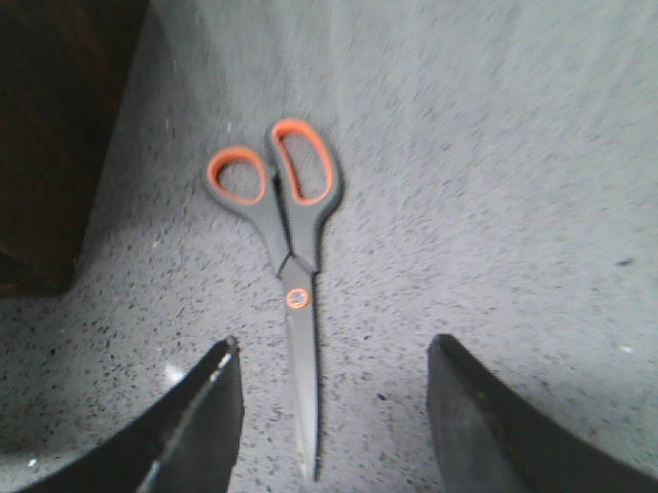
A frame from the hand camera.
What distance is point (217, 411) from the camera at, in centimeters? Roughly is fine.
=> 9 centimeters
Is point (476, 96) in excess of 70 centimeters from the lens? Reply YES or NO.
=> NO
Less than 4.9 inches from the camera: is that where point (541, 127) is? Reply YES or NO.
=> NO
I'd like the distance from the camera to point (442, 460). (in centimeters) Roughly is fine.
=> 10 centimeters
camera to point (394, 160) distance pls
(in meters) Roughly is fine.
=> 0.30 meters
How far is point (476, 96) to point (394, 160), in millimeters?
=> 75 millimeters
